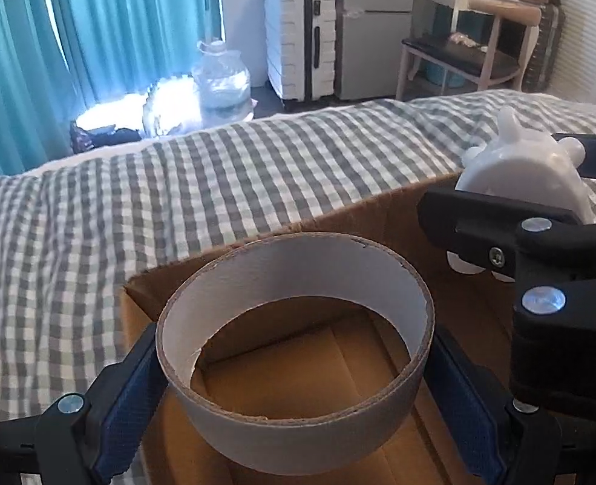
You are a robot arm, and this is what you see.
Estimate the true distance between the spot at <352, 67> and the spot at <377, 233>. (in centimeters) 182.4 centimeters
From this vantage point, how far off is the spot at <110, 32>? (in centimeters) 163.6 centimeters
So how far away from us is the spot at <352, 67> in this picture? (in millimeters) 1756 millimeters
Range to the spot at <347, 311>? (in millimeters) 242 millimeters
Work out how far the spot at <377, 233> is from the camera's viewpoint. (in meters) 0.184 meters
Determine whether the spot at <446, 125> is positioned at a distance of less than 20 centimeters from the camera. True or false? false
